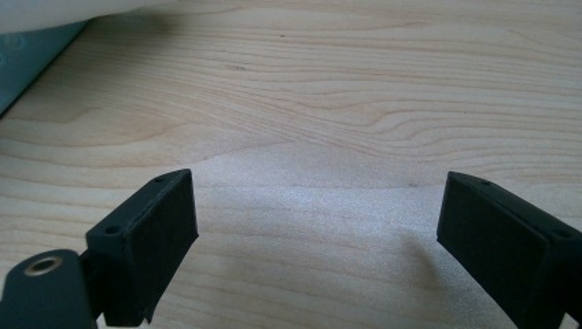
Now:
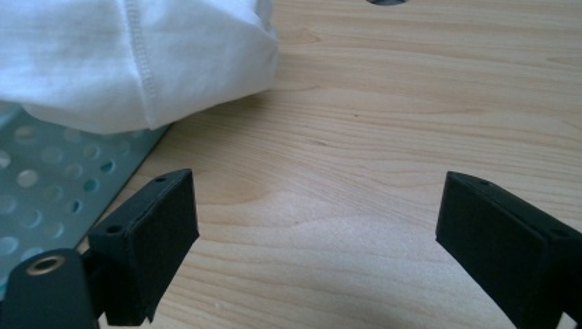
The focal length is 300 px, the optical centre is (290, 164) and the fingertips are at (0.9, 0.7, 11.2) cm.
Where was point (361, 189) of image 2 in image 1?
[284, 114]
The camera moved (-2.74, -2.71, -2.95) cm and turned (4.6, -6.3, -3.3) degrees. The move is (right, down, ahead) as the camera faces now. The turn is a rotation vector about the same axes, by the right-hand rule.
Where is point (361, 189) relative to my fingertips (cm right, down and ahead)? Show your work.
Match in image 1: (284, 114)
Lens distortion: small
Without the rotation = (284, 114) rotated by (-4.6, 6.3, 3.3) degrees = (319, 139)
Shift in y = 139 - 189 = -50 px
Pixels from centre = 139 - 164 = -25 px
Depth = (focal length * move down - pixels from centre * move ahead) / shift = (300 * (-2.71) - (-25) * (-2.95)) / (-50) = (-813 - 73.75) / (-50) = -886.75 / (-50) = 17.7 cm
Right of the camera = (x - centre x) * depth / focal length = (361 - 290) * 17.7 / 300 = 4.2 cm
Down from the camera = (y - centre y) * depth / focal length = (189 - 164) * 17.7 / 300 = 1.5 cm
Offset = (right, down, depth) - fingertips = (4.2, 1.5, 17.7) - (0.9, 0.7, 11.2) = (3.3, 0.8, 6.5) cm
Between the fingers? no
